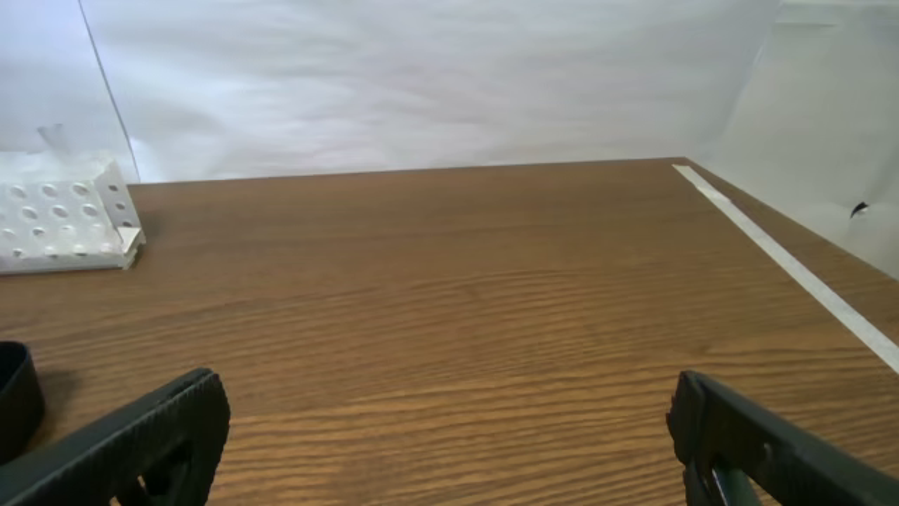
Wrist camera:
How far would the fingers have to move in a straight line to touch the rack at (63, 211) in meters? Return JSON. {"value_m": 0.436}
